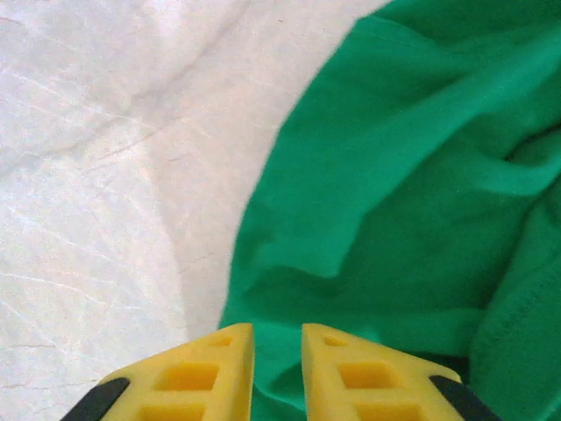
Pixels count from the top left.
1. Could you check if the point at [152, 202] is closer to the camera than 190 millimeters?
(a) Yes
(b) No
a
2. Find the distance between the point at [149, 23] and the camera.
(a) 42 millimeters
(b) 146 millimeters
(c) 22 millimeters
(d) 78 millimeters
b
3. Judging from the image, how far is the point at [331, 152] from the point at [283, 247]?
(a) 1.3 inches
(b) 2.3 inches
a
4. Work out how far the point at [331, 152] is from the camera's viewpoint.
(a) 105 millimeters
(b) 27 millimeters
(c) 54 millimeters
a
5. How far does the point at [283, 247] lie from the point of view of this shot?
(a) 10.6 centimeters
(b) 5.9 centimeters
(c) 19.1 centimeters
a
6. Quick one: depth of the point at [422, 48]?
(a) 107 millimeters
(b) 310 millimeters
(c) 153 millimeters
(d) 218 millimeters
a
